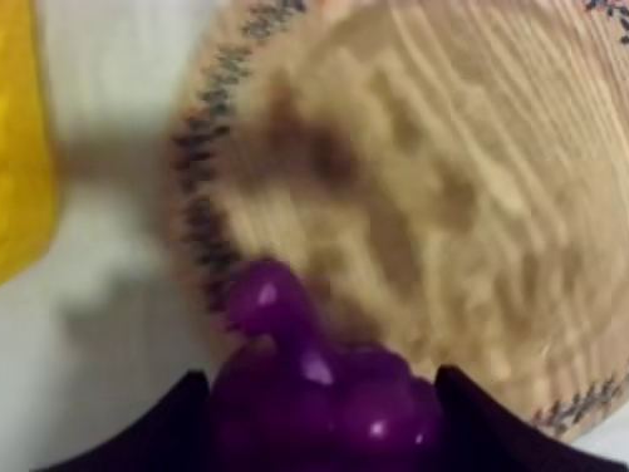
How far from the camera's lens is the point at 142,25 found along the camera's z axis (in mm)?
265

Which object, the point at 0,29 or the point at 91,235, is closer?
the point at 0,29

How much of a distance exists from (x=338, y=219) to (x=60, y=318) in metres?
0.192

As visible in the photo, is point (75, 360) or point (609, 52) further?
point (75, 360)

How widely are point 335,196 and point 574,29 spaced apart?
178 millimetres

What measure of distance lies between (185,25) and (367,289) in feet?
0.624

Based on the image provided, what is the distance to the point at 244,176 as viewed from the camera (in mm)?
270

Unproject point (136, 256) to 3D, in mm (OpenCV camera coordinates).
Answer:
(-108, 12, 281)

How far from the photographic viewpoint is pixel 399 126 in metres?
0.262

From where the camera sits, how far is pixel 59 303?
0.936 ft

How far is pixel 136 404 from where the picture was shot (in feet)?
0.956

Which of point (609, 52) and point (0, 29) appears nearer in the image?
point (0, 29)

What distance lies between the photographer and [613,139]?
245 mm

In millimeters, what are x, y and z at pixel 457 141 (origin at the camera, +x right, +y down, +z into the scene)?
(79, -53, 258)

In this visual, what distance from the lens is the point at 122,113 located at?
0.270 metres

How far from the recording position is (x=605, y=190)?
0.817 ft

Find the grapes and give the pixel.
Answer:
[322, 388]

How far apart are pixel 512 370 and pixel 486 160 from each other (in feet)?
0.410
